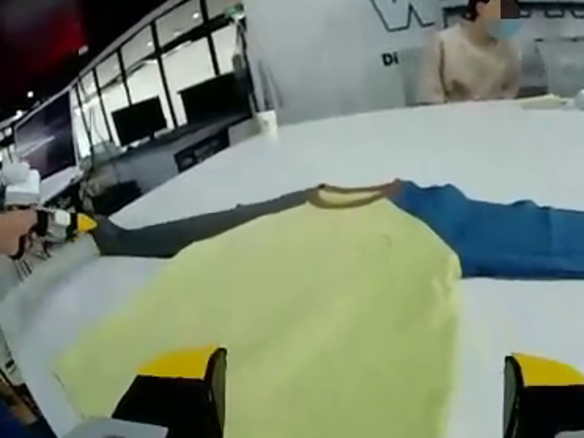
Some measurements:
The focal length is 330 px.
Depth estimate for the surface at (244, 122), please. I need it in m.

2.81 meters.

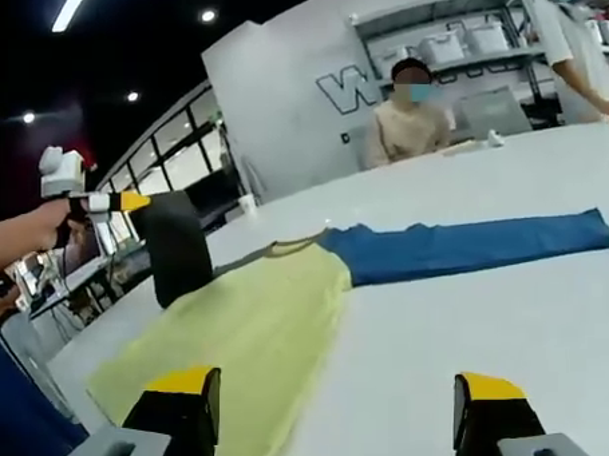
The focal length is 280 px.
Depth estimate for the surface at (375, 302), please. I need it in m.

0.26 meters.

